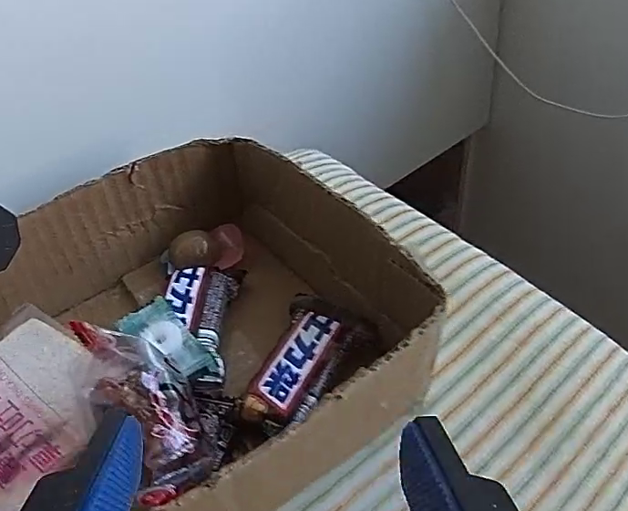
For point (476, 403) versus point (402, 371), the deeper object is point (476, 403).
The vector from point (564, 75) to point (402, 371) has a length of 0.475 metres.
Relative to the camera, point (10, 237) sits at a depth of 0.127 metres.
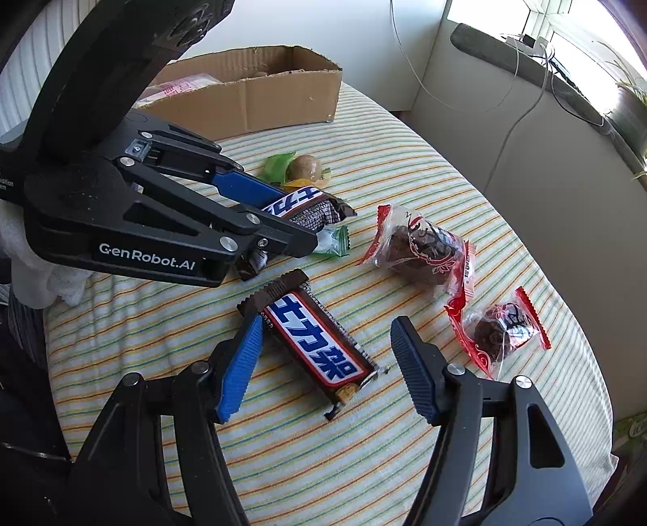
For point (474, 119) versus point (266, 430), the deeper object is point (474, 119).
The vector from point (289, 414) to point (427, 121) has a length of 0.700 metres.
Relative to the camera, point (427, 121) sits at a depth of 0.563 metres.
